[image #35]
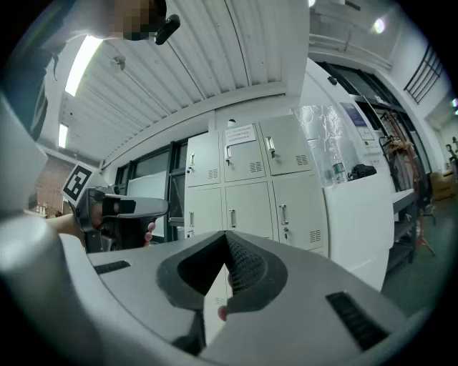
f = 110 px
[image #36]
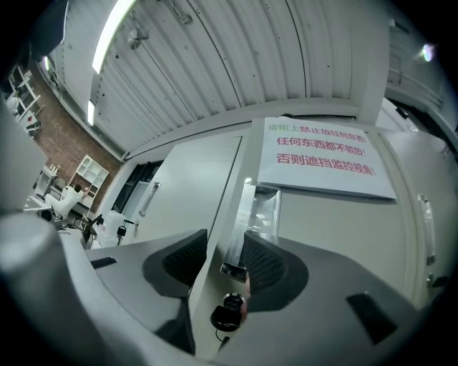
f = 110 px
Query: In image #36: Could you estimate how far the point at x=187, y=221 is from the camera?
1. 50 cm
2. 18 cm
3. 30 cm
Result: 2.
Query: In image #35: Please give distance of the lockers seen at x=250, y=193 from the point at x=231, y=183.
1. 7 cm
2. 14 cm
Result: 2.
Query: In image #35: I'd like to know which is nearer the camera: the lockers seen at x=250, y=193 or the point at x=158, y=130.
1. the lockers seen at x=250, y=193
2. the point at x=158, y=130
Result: 1.
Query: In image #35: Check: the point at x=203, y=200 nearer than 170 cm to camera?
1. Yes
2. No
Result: 1.
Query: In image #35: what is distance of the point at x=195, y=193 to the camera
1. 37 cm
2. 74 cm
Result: 2.
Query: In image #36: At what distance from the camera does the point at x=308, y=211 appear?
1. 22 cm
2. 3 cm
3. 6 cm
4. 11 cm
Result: 4.
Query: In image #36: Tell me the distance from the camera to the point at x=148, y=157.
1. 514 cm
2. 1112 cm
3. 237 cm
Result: 3.
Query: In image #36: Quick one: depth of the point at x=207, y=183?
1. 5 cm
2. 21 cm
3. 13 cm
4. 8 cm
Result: 2.
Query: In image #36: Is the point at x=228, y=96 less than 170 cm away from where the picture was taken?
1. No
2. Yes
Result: 2.
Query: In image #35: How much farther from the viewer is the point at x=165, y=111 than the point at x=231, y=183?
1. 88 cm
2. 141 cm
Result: 1.
